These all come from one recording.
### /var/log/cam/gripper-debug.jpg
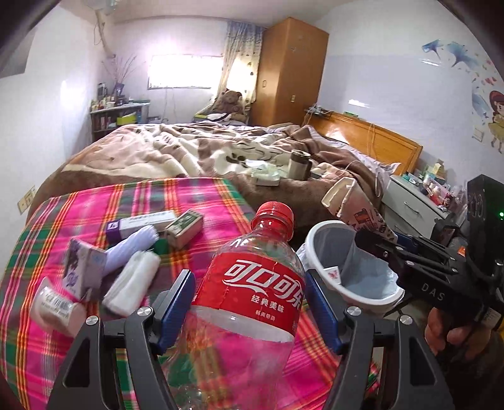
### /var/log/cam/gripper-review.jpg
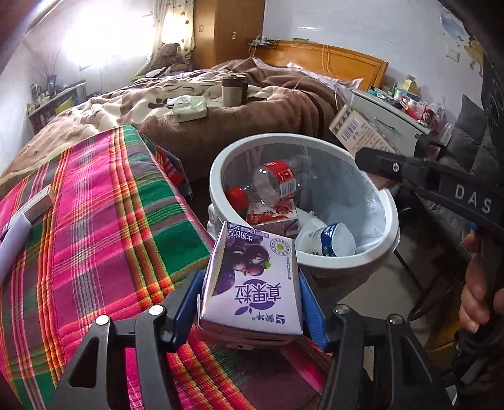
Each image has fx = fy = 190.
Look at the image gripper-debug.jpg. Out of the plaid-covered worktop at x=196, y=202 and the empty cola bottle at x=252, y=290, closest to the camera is the empty cola bottle.
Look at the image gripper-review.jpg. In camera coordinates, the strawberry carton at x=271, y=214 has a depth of 26 cm.
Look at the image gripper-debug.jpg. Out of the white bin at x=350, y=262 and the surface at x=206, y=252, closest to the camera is the surface at x=206, y=252.
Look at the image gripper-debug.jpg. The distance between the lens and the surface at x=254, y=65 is 216 cm.
